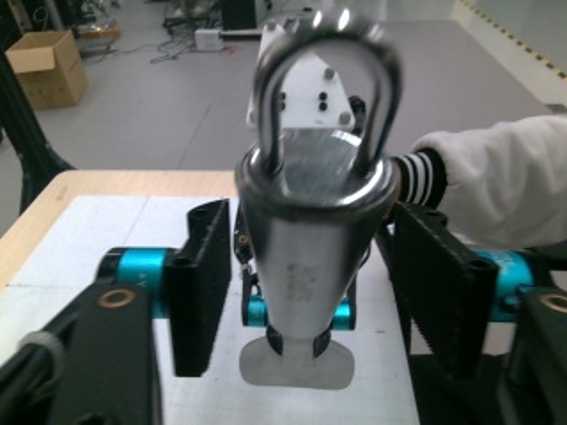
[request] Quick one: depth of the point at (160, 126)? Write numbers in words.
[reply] Two hundred fourteen centimetres.
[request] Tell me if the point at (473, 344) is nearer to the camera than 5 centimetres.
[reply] No.
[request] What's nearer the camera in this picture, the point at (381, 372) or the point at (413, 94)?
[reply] The point at (381, 372).
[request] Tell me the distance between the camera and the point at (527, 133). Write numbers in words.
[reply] Thirty-four centimetres.
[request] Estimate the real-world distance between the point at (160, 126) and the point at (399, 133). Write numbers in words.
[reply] One hundred thirty-two centimetres.
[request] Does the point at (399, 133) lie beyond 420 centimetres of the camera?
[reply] No.
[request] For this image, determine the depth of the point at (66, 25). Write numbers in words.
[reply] Three hundred twenty-five centimetres.
